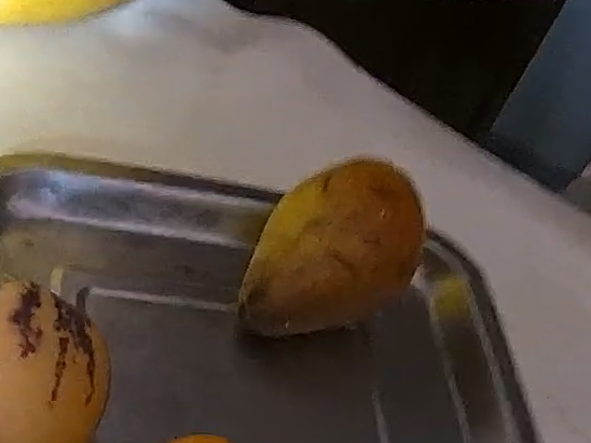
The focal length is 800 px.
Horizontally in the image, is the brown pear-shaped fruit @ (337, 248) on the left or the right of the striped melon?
right
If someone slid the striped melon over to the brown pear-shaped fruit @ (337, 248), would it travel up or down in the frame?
up
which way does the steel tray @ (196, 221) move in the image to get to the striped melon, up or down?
down
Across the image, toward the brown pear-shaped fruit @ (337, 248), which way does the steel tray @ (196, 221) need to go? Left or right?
right
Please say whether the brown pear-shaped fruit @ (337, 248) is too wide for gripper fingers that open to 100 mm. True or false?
false
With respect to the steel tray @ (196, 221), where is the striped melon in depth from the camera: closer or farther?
closer
